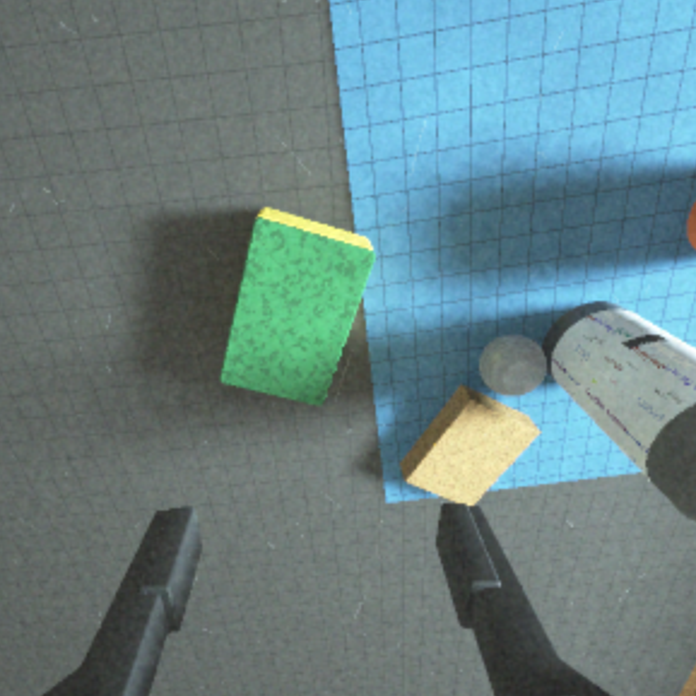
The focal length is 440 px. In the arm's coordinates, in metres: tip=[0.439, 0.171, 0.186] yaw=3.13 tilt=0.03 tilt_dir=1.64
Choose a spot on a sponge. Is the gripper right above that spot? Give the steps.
Sponge: at (295, 307)
Where the gripper would land: (315, 321)
Gap right in the image ≈ -0.011 m
Gap up in the image ≈ 0.009 m
Image right, in the arm's axes = (cos(yaw), sin(yaw)) = (cos(3.13), sin(3.13)) = (-1.000, 0.012)
Image up, in the arm's axes = (-sin(yaw), cos(yaw)) = (-0.012, -1.000)
Move = gap right · image right + gap up · image up = -0.011 · (-1.000, 0.012) + 0.009 · (-0.012, -1.000) = (0.011, -0.009) m
Goal = tip + move = (0.439, 0.171) + (0.011, -0.009) = (0.450, 0.162) m
Length of the move = √(0.011² + (-0.009)²) = 0.014 m
Lined up (within 0.02 m)? 0.014 < 0.02, so yes
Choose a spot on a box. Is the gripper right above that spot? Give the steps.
Box: at (468, 446)
Where the gripper would land: (315, 321)
Gap right in the image ≈ 0.107 m
Gap up in the image ≈ -0.104 m
Image right, in the arm's axes = (cos(yaw), sin(yaw)) = (cos(3.13), sin(3.13)) = (-1.000, 0.012)
Image up, in the arm's axes = (-sin(yaw), cos(yaw)) = (-0.012, -1.000)
Move = gap right · image right + gap up · image up = 0.107 · (-1.000, 0.012) + (-0.104) · (-0.012, -1.000) = (-0.106, 0.105) m
Goal = tip + move = (0.439, 0.171) + (-0.106, 0.105) = (0.333, 0.276) m
Length of the move = √((-0.106)² + 0.105²) = 0.149 m
Lined up (within 0.02 m)? 0.149 ≥ 0.02, so no
